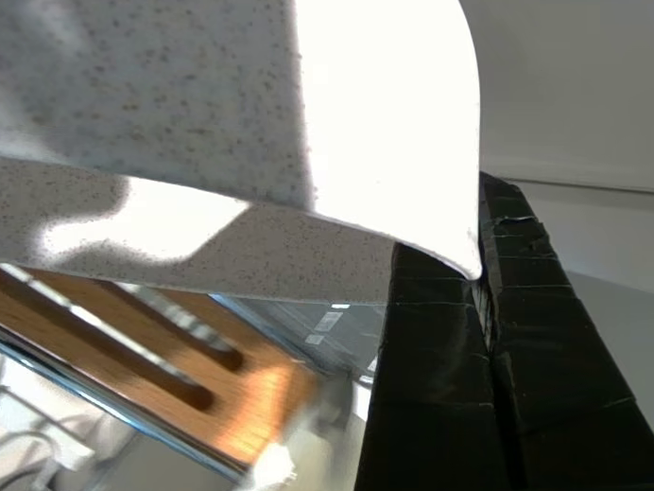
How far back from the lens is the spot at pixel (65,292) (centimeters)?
21.7 centimeters

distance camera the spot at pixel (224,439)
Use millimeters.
237 millimeters

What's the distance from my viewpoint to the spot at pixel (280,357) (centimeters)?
24.2 centimeters

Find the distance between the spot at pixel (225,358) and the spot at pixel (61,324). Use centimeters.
5.5 centimeters

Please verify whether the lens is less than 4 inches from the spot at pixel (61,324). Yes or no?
no

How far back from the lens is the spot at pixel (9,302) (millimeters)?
211 millimeters

